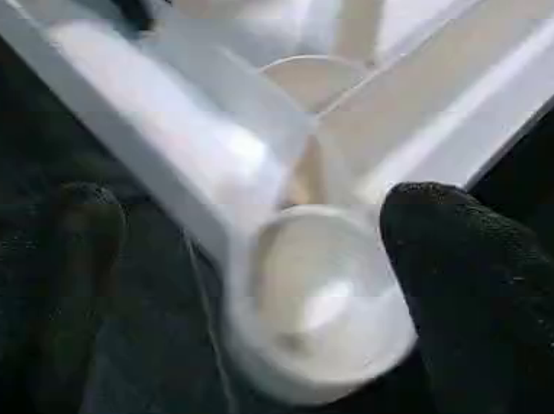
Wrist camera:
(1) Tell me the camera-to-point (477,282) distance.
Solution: 8.0 cm.
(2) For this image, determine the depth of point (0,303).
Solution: 6.6 cm.
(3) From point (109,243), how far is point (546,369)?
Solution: 6.1 cm.
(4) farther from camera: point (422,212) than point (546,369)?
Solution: Yep.
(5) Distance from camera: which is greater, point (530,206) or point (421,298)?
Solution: Point (530,206).
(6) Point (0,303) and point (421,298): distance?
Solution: 6.3 cm.
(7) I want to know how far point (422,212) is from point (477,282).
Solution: 1.8 cm.
